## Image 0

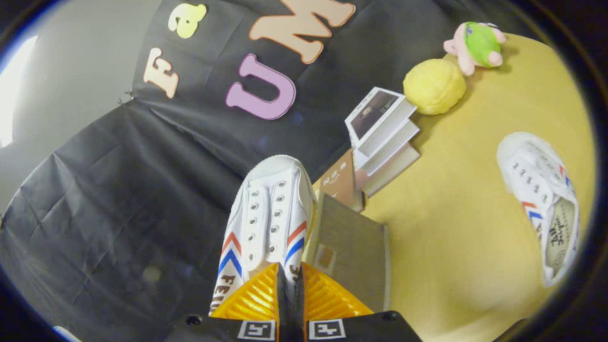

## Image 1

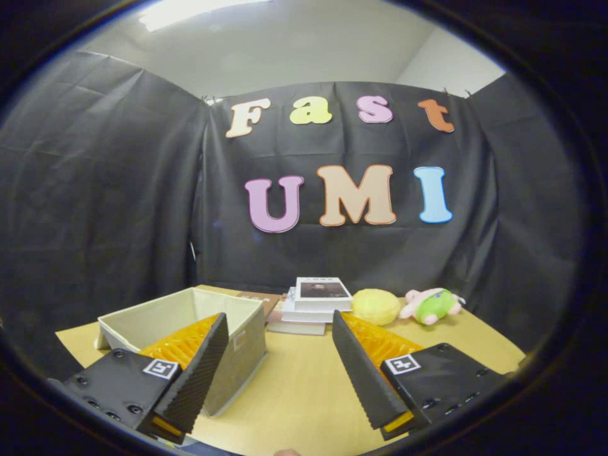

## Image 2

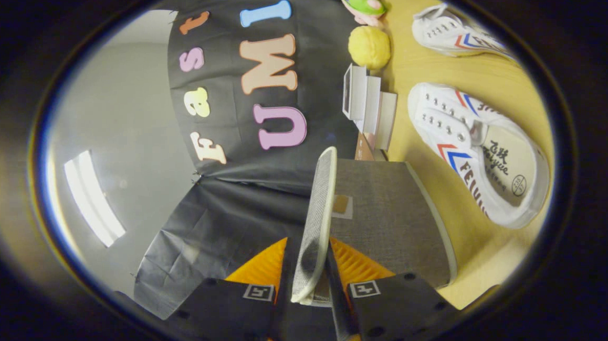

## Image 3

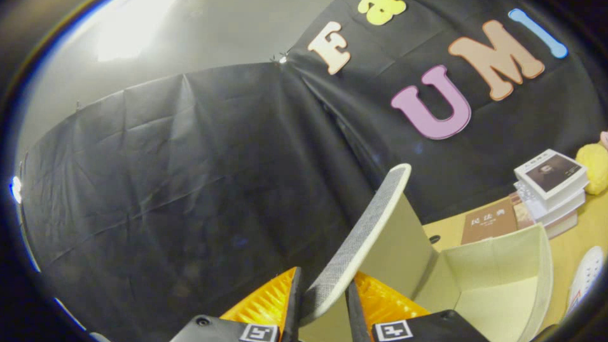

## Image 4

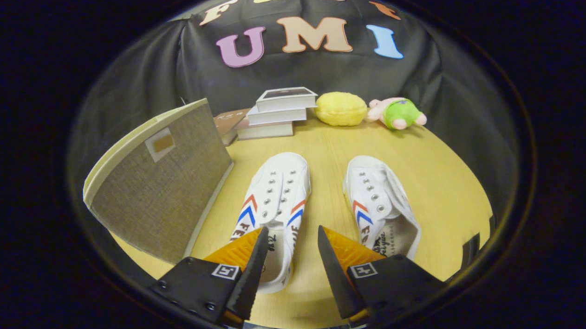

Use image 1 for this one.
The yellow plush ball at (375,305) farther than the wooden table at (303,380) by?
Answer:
My estimate is 24.4 cm.
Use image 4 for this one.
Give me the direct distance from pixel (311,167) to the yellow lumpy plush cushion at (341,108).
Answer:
About 24.3 cm, straight-line.
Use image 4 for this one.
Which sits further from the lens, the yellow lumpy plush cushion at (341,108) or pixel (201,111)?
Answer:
The yellow lumpy plush cushion at (341,108) is further.
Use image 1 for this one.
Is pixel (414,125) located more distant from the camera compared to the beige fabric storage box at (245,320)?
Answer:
Yes
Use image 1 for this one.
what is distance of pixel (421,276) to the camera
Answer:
I'd say 90.9 cm.
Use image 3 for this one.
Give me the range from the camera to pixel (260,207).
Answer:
73.3 cm.
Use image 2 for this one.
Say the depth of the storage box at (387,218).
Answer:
Its depth is about 17.8 cm.
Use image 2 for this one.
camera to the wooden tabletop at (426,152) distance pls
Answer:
I'd say 22.7 cm.
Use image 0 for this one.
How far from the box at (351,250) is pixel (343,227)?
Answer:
About 3.9 cm apart.
